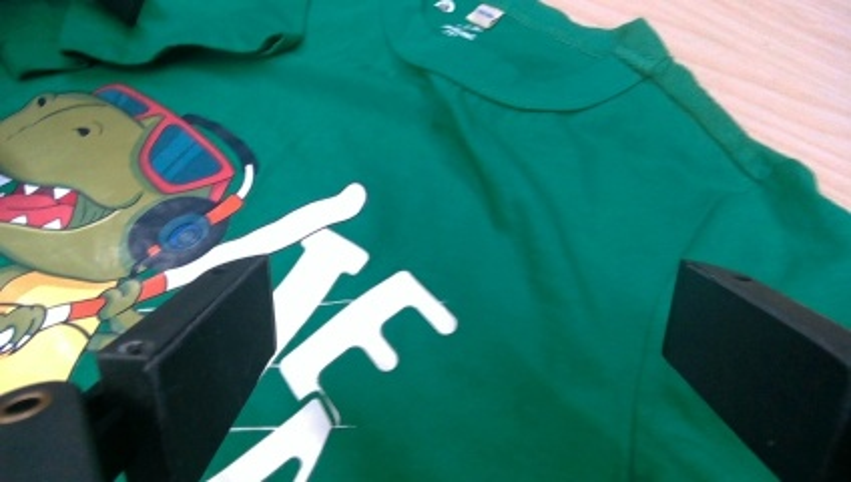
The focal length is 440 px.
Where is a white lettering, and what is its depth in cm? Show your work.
Location: (370, 302)
Edge pixels: (344, 307), (383, 370)
Size in the image = √((383 − 344)² + (370 − 307)²) = 74 px
Real size ≈ 2.2 cm
Distance = focal length × real size / size in the image = 440 × 2.2 / 74 = 13.1 cm
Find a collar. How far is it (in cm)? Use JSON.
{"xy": [522, 69], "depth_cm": 18.4}
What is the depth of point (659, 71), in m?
0.173
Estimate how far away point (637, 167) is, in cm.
15.9
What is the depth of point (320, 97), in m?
0.177
